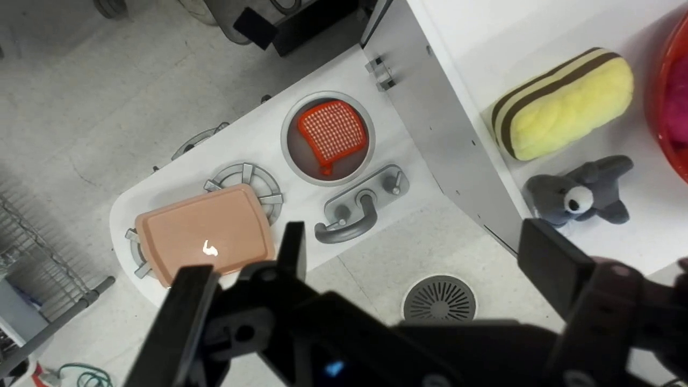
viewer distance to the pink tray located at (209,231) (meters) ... 0.687
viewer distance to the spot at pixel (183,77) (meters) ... 1.059
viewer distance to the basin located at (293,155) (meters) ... 0.691
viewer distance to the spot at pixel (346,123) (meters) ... 0.695
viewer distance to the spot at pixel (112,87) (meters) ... 1.063
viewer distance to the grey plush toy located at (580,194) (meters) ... 0.276
